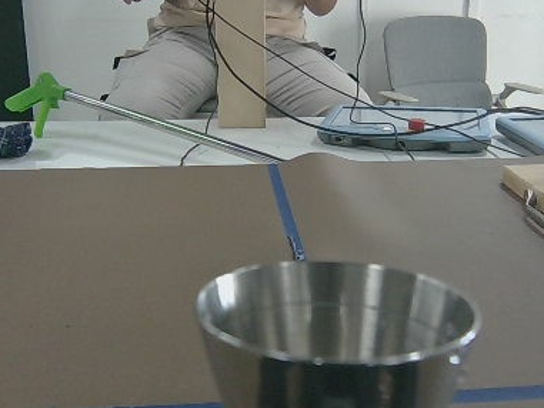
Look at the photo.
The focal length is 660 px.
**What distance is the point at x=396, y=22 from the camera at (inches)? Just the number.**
94.1

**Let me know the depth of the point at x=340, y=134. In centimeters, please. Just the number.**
115.6

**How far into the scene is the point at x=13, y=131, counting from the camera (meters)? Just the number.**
1.085

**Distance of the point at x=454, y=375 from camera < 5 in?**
no

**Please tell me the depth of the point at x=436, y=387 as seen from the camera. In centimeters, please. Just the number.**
22.7

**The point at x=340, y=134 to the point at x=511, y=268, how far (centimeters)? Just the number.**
72.1

